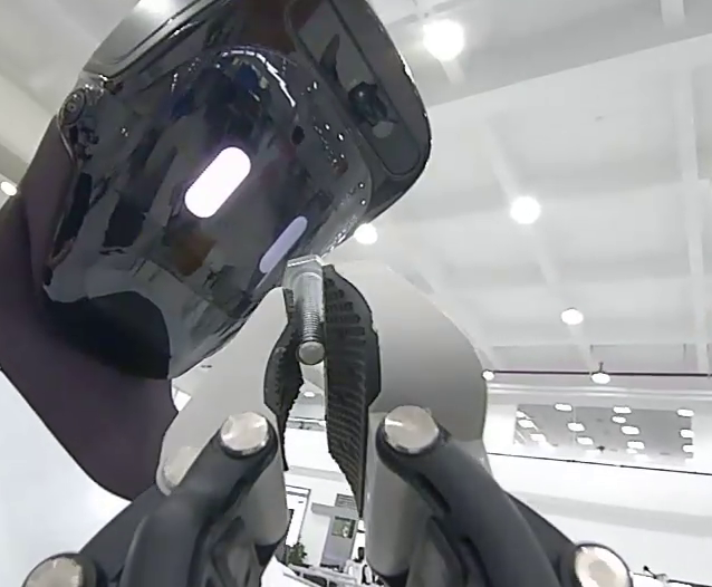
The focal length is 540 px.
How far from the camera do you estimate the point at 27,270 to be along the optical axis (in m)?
0.265

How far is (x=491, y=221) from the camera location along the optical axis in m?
5.658

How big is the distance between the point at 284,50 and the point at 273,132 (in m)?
0.039

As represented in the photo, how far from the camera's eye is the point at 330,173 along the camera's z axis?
0.296 meters

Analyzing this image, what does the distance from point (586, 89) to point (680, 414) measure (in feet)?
16.161

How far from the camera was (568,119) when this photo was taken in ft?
15.387

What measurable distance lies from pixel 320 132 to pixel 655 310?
7191mm

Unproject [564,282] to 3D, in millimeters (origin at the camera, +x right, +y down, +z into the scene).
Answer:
(2418, -114, 6352)

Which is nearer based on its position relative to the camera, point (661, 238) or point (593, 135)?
point (593, 135)

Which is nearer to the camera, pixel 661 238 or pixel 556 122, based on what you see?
pixel 556 122

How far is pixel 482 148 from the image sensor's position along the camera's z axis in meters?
5.003

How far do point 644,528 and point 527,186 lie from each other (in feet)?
14.957

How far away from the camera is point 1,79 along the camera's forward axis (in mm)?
4895

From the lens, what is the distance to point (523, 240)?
5827mm

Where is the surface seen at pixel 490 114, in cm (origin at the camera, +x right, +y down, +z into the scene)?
(113.9, -156.3, 471.1)

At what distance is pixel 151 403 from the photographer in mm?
282

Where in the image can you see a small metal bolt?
(306,314)

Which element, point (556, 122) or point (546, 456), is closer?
point (556, 122)
